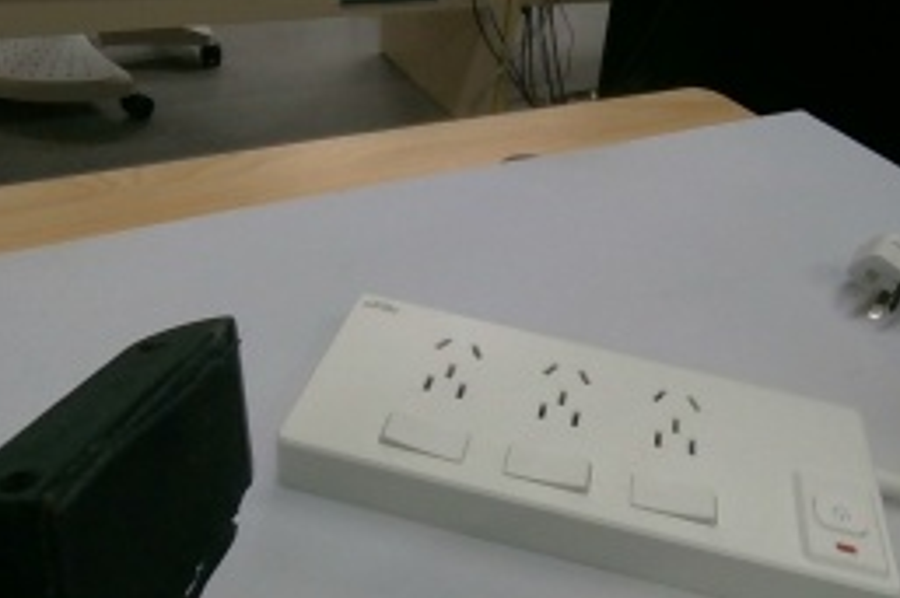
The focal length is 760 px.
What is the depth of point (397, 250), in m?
0.39
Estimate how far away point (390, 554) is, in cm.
25.7
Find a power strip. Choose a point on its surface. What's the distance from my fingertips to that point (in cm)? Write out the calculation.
Where the fingertips would meet: pixel (569, 351), depth ≈ 11.4 cm
Power strip: pixel (656, 470), depth ≈ 27.0 cm
Forward = object depth − fingertip depth = 27.0 − 11.4 = 15.6 cm
Right of the fingertips ≈ 4.4 cm
Down from the fingertips ≈ 5.3 cm
Total distance = √(forward² + right² + down²) = √(15.6² + 4.4² + 5.3²) = 17.1 cm
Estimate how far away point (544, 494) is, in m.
0.26
